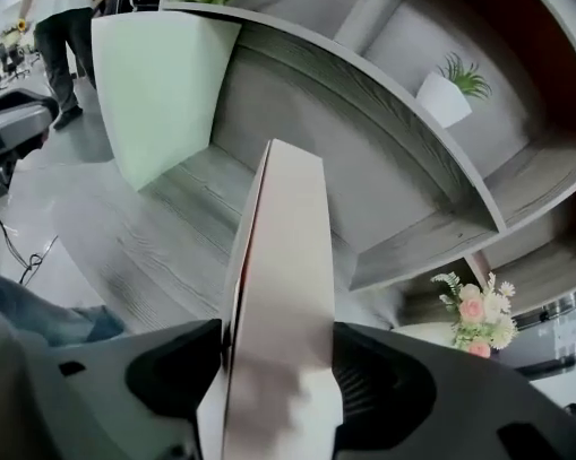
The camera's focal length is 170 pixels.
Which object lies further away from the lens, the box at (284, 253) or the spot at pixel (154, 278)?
The spot at pixel (154, 278), it's more distant.
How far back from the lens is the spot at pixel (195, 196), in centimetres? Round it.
Around 35 cm.
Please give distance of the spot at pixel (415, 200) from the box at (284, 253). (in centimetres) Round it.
That's roughly 35 cm.
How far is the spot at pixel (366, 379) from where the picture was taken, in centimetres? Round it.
Depth: 5 cm.
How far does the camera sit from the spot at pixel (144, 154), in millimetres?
256 mm from the camera.
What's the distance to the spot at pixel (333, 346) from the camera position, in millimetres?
That's 77 mm.
